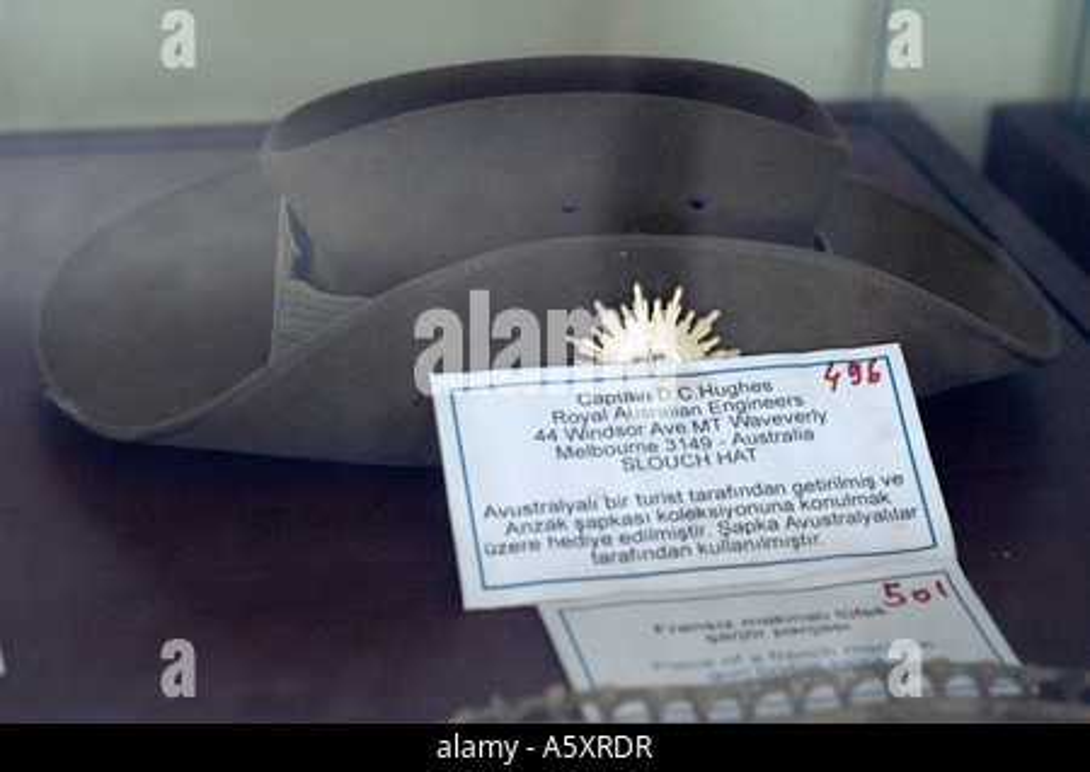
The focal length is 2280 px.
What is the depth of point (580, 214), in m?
0.781
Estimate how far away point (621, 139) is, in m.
0.783
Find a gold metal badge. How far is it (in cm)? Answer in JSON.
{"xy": [650, 335], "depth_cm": 76.0}
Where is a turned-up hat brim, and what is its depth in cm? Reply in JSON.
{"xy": [354, 371], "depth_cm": 74.5}
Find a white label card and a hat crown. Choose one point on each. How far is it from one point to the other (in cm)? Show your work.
White label card: pixel (686, 475), depth ≈ 73.8 cm
Hat crown: pixel (548, 163), depth ≈ 78.4 cm
Offset in the image plane ≈ 11.5 cm
Depth offset = 78.4 - 73.8 = 4.6 cm
Distance = √(offset in the image plane² + depth offset²) = √(11.5² + 4.6²) = 12.4 cm
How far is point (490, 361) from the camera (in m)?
0.753
